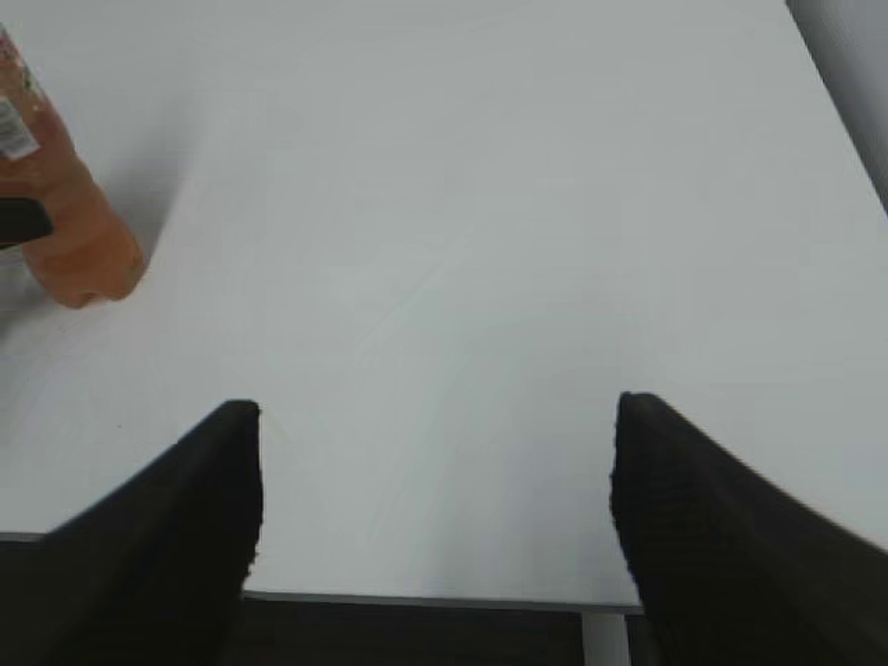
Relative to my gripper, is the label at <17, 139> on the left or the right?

Left, as far as I can tell.

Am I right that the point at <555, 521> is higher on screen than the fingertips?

No.

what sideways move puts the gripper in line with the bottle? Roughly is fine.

Estimate: 207 millimetres to the left.

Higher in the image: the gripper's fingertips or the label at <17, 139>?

The label at <17, 139> is higher in the image.

